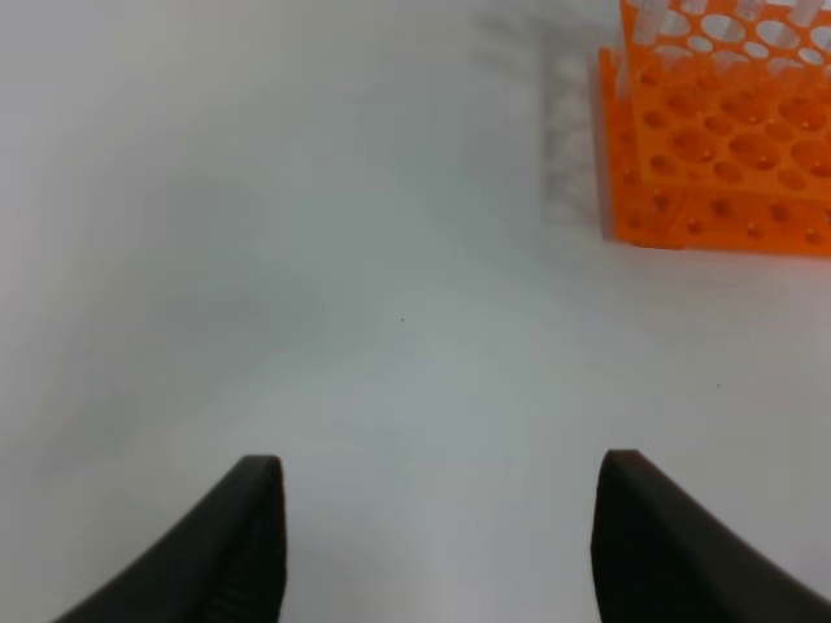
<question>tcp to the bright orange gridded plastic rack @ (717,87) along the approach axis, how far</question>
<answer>38.9 centimeters</answer>
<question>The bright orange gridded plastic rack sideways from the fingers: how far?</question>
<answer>17.6 centimeters to the right</answer>
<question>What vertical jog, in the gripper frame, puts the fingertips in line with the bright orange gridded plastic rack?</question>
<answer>1.5 centimeters up</answer>
